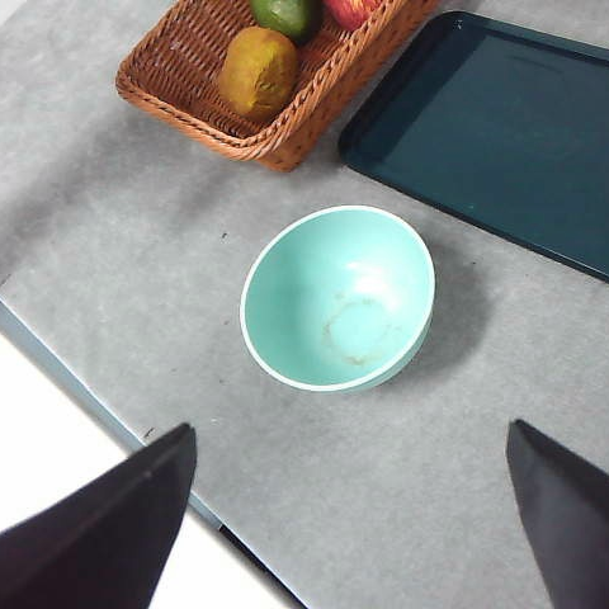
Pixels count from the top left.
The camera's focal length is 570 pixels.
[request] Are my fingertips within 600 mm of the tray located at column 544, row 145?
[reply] yes
